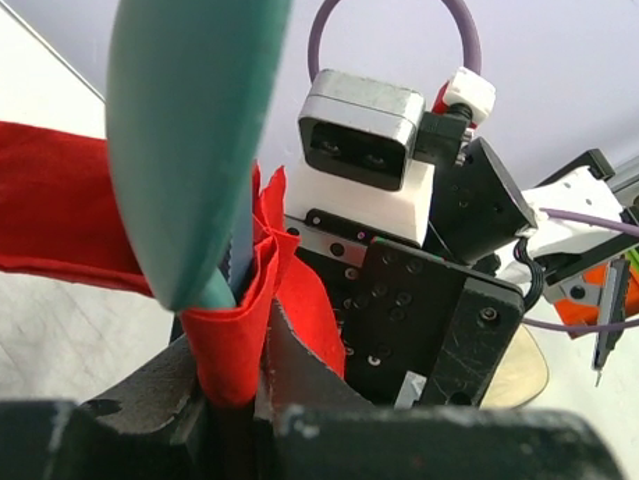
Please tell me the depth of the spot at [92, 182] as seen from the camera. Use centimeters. 8.8 centimeters, roughly.
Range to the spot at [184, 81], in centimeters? Approximately 6.1 centimeters.
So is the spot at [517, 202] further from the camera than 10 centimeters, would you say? yep
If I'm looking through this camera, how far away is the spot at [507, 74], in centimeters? The spot at [507, 74] sits about 71.1 centimeters away.
